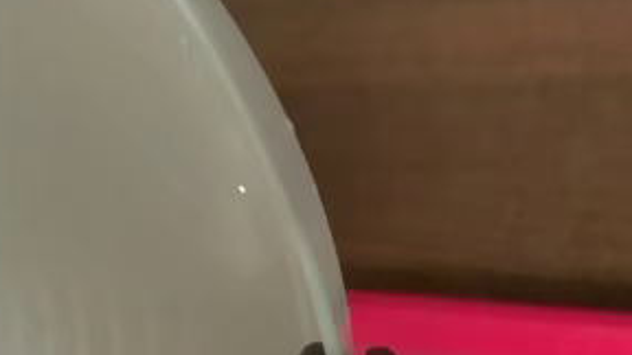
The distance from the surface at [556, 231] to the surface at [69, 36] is 16.4 centimeters.
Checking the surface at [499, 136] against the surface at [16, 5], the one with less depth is the surface at [16, 5].
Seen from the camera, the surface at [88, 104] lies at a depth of 12.2 centimeters.
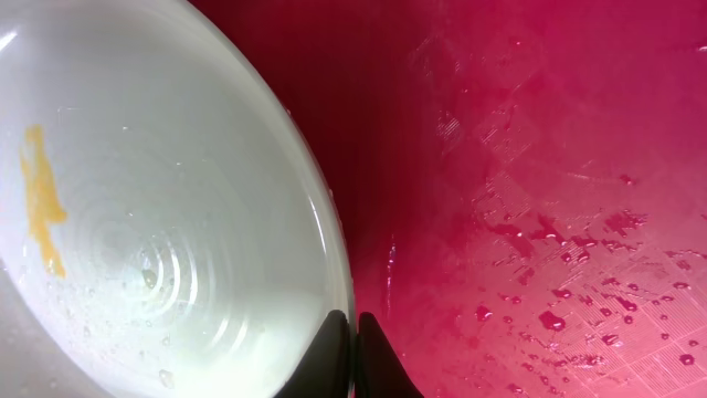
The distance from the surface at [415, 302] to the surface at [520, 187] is 4.5 centimeters.
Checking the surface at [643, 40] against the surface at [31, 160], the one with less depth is the surface at [643, 40].
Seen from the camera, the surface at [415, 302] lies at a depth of 10.9 centimeters.
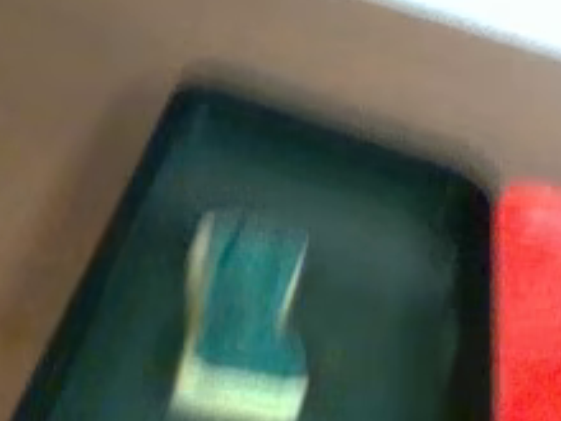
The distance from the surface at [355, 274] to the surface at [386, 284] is 1.7 centimeters.
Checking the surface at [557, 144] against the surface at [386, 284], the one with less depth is the surface at [386, 284].
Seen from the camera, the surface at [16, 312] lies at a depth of 37.2 centimeters.
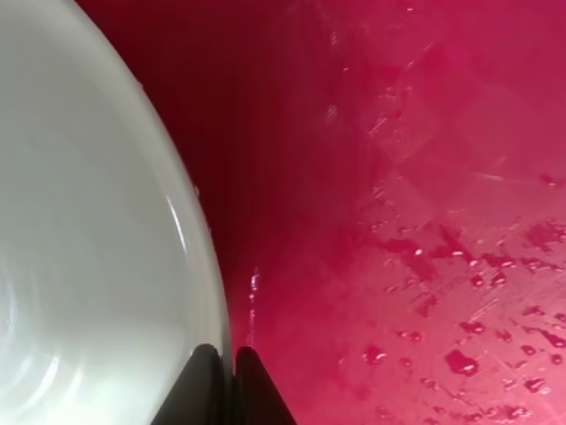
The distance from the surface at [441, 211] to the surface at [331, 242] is 2.3 centimeters.
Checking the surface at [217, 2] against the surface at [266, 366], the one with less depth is the surface at [217, 2].
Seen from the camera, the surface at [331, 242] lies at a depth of 10.4 centimeters.
